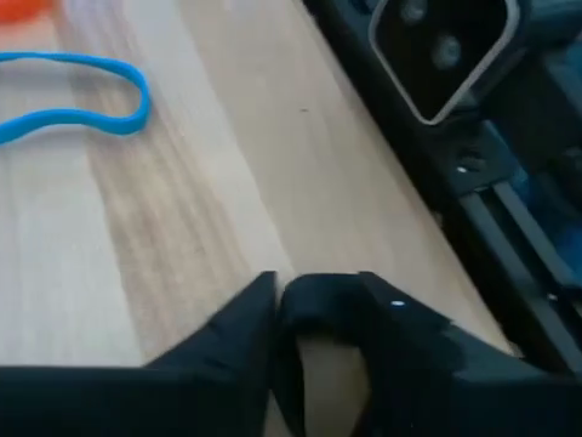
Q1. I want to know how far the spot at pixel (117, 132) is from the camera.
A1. 5 inches

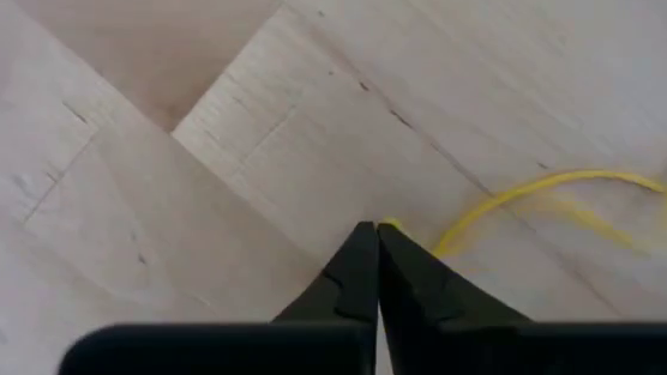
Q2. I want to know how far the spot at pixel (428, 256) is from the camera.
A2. 3 inches

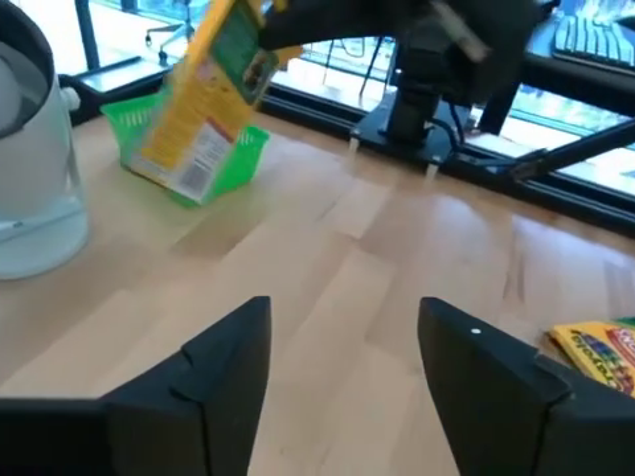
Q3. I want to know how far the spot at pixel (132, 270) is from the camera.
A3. 14 inches

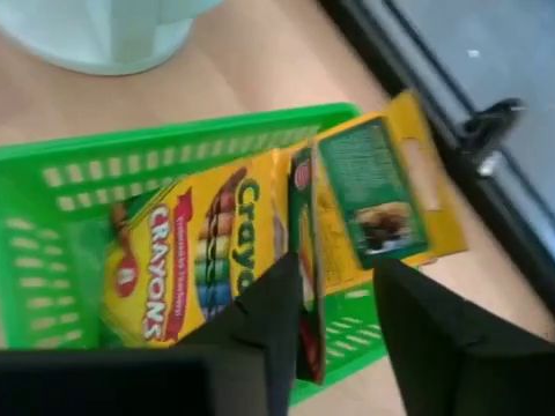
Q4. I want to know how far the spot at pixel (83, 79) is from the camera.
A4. 8 inches

